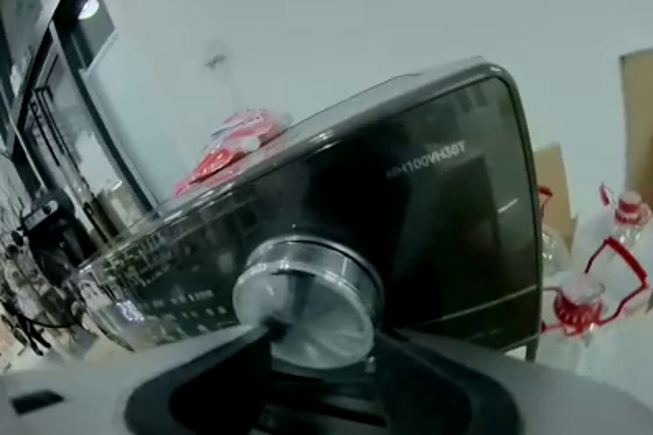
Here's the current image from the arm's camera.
Estimate the dial's real width, not how big it looks in the image. Report lengths in inches. Roughly is fine.
2 inches
